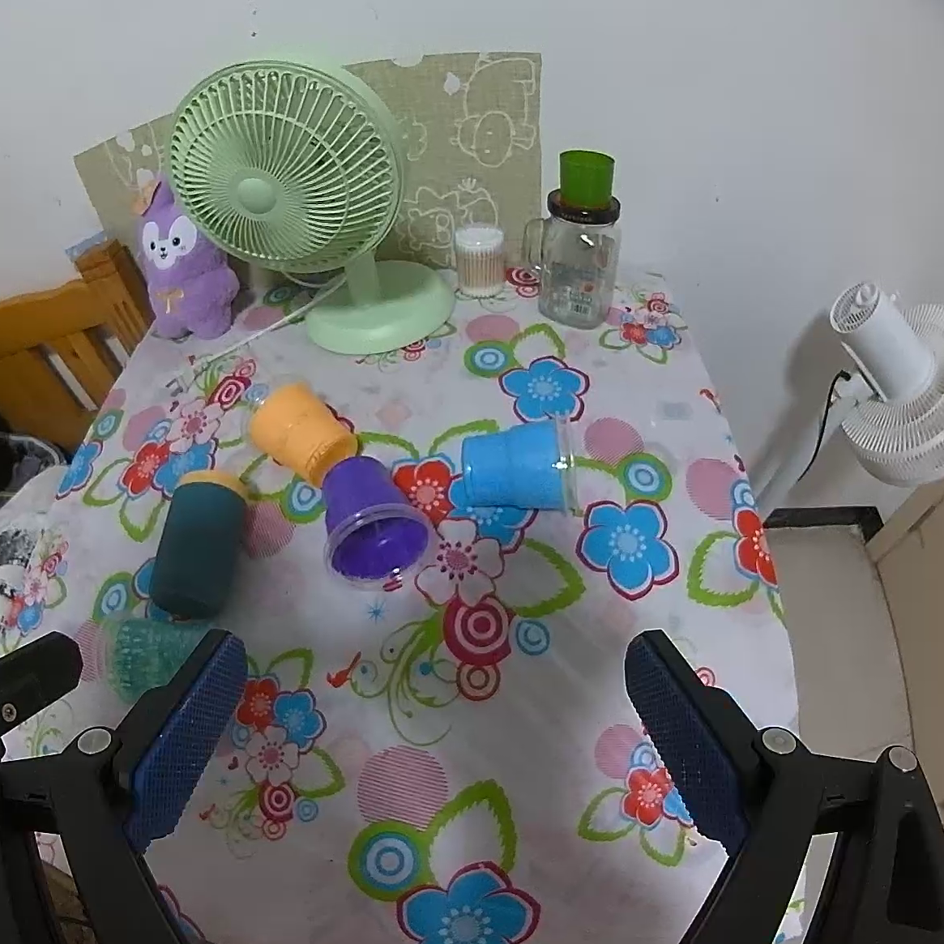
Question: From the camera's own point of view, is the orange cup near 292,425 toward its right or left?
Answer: left

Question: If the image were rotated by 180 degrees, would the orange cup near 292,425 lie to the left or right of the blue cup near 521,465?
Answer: right

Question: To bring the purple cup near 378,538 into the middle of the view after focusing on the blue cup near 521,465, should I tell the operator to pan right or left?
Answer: left

